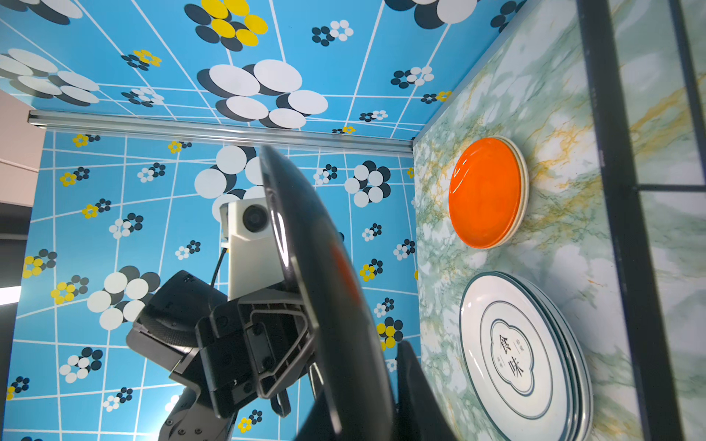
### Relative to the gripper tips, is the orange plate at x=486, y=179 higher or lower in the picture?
higher

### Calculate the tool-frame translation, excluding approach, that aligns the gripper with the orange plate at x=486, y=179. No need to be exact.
right 17 centimetres and down 3 centimetres

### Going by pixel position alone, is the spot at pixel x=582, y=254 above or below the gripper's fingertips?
above

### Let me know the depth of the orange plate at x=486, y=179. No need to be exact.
36 centimetres

